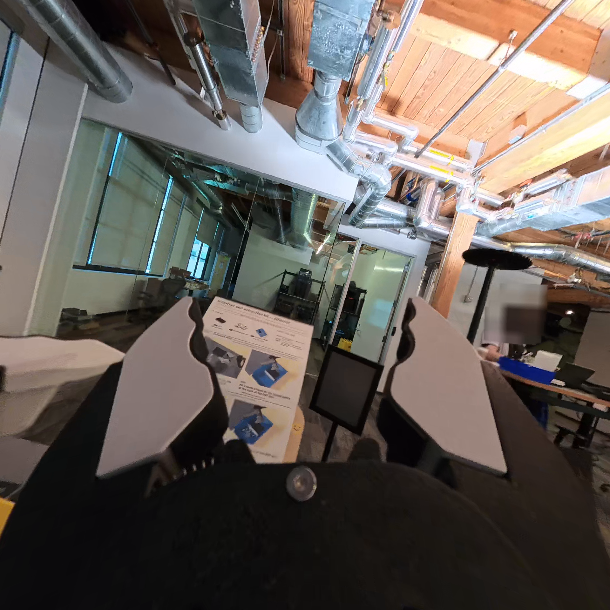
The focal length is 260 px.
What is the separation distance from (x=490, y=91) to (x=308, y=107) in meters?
1.605

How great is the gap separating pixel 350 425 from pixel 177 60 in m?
3.735

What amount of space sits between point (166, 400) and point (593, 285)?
21.264 ft

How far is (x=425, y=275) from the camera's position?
189.32 inches

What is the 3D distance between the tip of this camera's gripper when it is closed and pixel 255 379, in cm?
48.9

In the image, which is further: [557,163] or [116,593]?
[557,163]

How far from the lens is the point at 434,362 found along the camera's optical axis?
8.3 centimetres

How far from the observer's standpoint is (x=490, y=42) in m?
1.621

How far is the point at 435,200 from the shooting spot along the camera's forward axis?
321.4cm

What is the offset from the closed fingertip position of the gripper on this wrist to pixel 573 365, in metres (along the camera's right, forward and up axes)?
(2.210, 1.959, -0.507)

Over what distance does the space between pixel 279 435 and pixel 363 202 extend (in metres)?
3.003

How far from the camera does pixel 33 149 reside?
246.1cm

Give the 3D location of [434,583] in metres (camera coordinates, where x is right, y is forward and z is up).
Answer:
(0.020, 0.039, -0.042)

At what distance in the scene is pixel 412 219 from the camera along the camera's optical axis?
3.470 m

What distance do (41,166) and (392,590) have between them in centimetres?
379.6

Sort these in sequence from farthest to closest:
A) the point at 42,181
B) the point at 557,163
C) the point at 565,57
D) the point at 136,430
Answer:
the point at 42,181, the point at 557,163, the point at 565,57, the point at 136,430

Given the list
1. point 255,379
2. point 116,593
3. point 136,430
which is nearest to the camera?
point 116,593

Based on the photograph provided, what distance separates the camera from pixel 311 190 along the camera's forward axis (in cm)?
283.1

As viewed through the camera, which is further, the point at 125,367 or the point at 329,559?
the point at 125,367

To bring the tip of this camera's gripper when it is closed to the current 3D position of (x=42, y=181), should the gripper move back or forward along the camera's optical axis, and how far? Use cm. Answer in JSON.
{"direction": "forward", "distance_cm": 234.2}

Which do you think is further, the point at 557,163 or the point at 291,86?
the point at 291,86

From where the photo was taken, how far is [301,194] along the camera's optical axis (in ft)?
13.408

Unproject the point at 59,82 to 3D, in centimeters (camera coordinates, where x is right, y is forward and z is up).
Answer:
(-234.2, 244.2, 212.1)

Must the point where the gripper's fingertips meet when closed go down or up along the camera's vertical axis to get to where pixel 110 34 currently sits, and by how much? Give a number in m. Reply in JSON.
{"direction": "up", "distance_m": 2.714}

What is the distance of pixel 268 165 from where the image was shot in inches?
107.56

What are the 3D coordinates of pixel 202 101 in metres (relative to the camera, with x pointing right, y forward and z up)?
(-1.063, 2.656, 2.109)

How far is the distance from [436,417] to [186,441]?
64 mm
